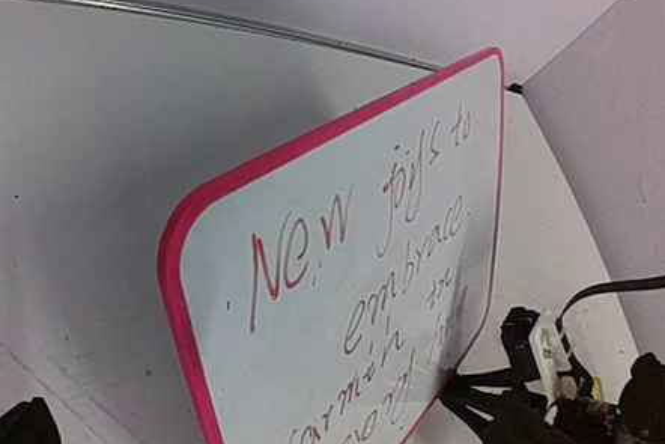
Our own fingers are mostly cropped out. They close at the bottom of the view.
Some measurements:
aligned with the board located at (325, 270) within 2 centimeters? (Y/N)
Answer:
N
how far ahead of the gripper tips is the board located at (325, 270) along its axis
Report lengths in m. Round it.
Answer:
The board located at (325, 270) lies ahead of the gripper tips, along the gripper axis, by 0.12 meters.
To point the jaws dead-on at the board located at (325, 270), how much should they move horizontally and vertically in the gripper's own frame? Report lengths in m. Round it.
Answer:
To line the gripper up with the board located at (325, 270) in its own frame, it should move 0.02 meters right and 0.05 meters down.
